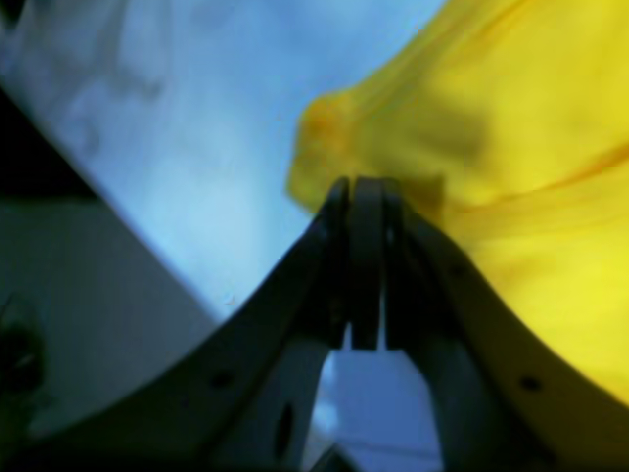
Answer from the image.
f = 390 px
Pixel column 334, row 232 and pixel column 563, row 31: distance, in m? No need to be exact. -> Just about 0.13 meters.
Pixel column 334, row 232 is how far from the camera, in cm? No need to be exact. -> Pixel column 334, row 232 sits about 9 centimeters away.
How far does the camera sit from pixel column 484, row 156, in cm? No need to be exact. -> 16 centimeters or so.
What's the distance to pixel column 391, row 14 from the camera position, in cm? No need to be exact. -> 17 centimeters or so.
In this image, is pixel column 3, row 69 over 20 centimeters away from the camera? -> yep
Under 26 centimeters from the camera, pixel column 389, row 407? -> yep
